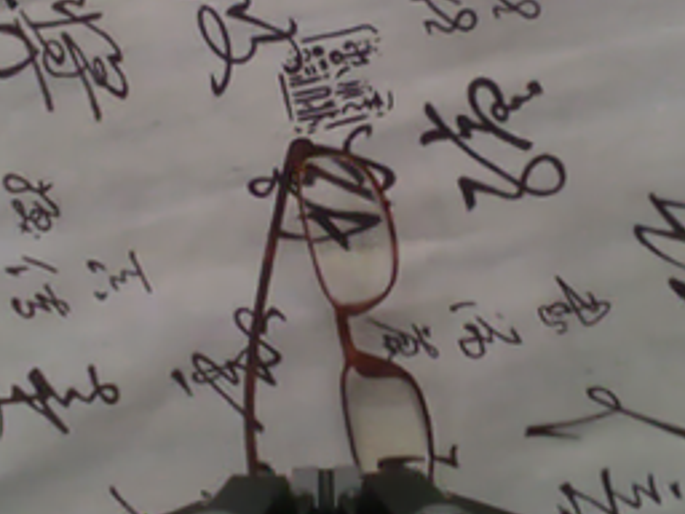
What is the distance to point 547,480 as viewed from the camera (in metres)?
0.374

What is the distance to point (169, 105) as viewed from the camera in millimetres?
352

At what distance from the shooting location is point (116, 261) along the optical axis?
1.193 feet

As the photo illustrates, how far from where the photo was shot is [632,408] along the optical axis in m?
0.368

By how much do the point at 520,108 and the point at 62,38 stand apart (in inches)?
5.31

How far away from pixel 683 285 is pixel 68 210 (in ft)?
0.604

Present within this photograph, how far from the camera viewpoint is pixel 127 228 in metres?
0.361

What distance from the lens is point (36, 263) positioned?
365 mm

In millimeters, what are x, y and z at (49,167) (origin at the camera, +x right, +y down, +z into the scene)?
(-87, -27, 358)

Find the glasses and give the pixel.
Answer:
[341, 290]

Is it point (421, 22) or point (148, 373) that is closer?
point (421, 22)

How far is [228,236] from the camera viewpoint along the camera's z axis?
361mm

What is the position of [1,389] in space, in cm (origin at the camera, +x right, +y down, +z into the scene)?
(-10.4, 4.0, 37.3)

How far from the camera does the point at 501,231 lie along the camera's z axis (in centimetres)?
35.8

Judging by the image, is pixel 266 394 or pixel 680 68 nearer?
pixel 680 68

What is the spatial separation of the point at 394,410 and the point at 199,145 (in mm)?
99

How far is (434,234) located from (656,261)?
66 millimetres
